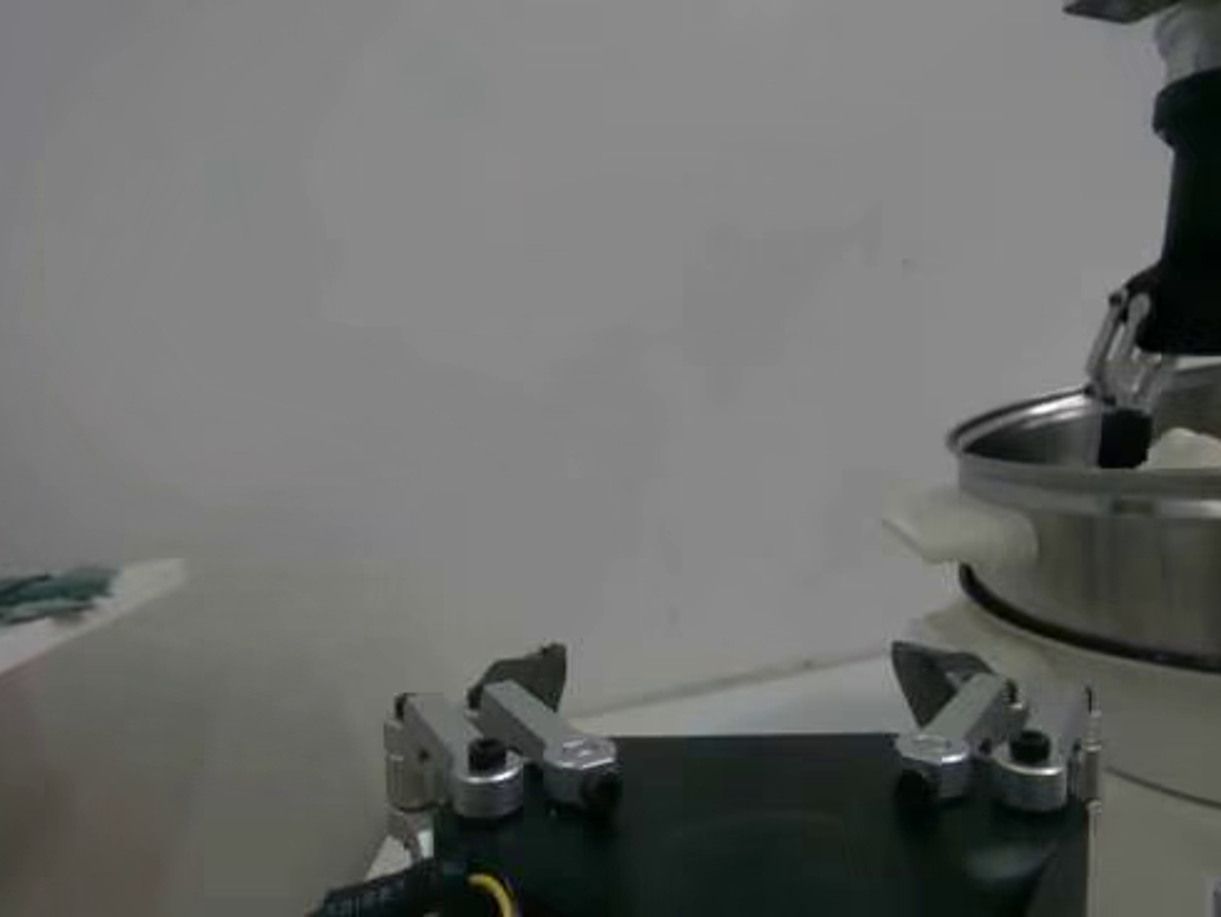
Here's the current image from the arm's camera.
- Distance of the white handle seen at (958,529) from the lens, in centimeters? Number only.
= 35.0
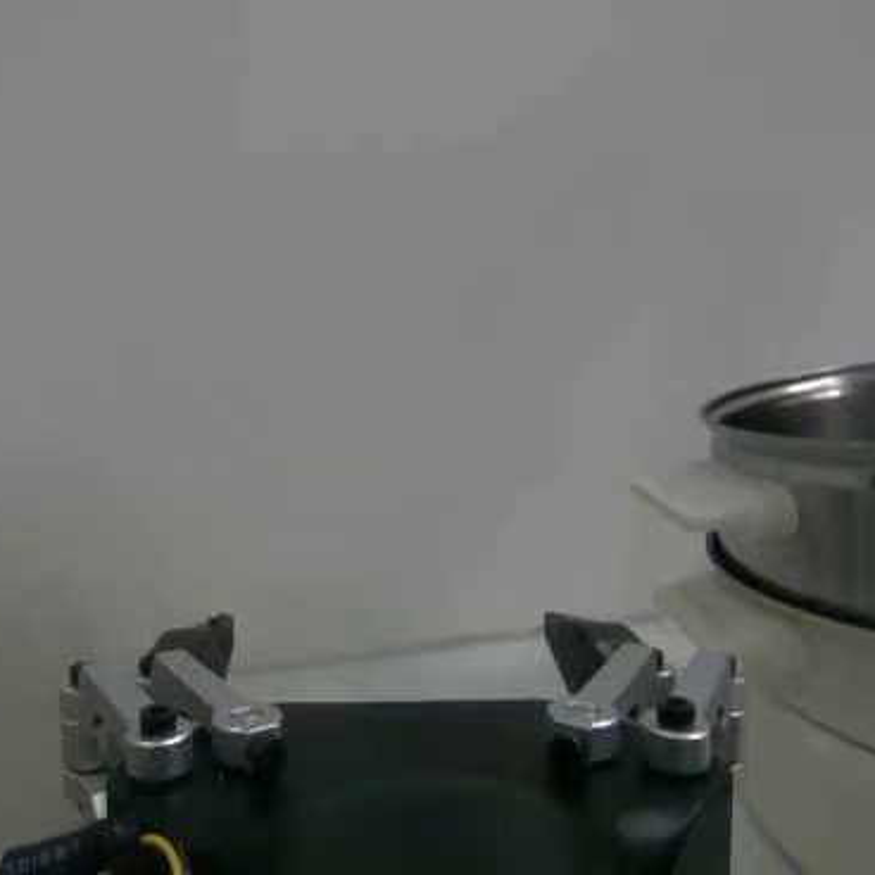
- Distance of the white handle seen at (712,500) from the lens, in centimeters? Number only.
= 33.9
